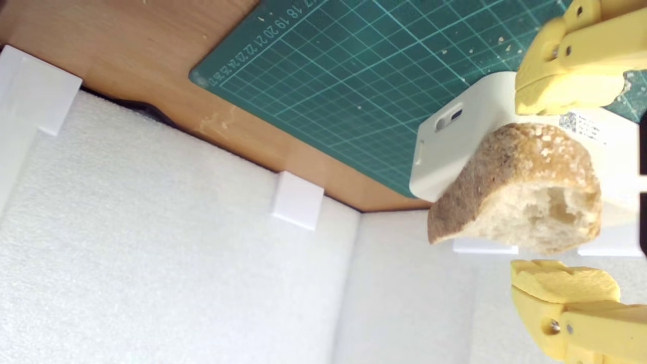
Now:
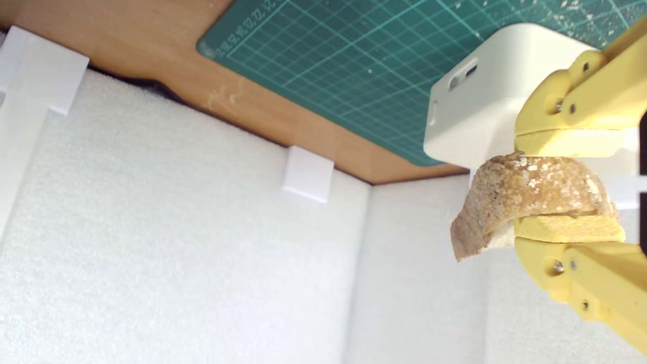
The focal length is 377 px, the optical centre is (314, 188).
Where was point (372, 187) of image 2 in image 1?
[361, 214]
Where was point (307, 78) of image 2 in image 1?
[297, 110]
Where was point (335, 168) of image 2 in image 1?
[325, 195]
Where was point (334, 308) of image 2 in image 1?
[319, 339]
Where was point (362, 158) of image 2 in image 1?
[352, 187]
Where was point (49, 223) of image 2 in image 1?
[31, 245]
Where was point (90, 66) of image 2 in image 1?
[82, 88]
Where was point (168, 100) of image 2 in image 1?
[159, 123]
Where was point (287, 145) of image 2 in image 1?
[278, 171]
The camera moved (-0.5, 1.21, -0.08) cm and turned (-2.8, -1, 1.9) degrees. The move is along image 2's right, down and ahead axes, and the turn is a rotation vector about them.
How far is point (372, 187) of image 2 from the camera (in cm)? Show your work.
Match in image 1: (361, 214)
Lens distortion: small
With the camera's turn undone = (361, 214) rotated by (2.8, 1, -1.9) degrees = (368, 194)
Parallax in y = 194 - 187 = 7 px, too small to triangulate
Depth by eye ~ 62.2 cm
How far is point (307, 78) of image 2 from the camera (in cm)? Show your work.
Match in image 1: (297, 110)
Lens distortion: small
With the camera's turn undone = (297, 110) rotated by (2.8, 1, -1.9) degrees = (301, 91)
Parallax in y = 91 - 78 = 13 px
Pixels from centre = 91 - 188 = -97 px
Depth = (focal length * move down - pixels from centre * move ahead) / parallax = (377 * 1.21 - (-97) * (-0.08)) / 13 = (456.17 - 7.76) / 13 = 448.41 / 13 = 34.5 cm
